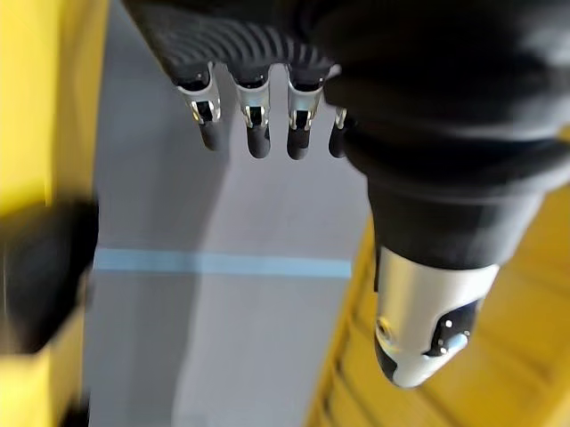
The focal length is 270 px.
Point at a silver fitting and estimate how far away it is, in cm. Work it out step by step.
Position in the image: (205, 98)
Opposite edges: (189, 105), (218, 89)
Apparent size = √((218 - 189)² + (105 - 89)²) = 33 px
Actual size ≈ 1.9 cm
Depth = focal length × actual size / apparent size = 270 × 1.9 / 33 = 15.5 cm
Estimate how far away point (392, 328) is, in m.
0.083
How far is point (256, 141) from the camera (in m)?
0.182
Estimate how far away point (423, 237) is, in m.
0.068
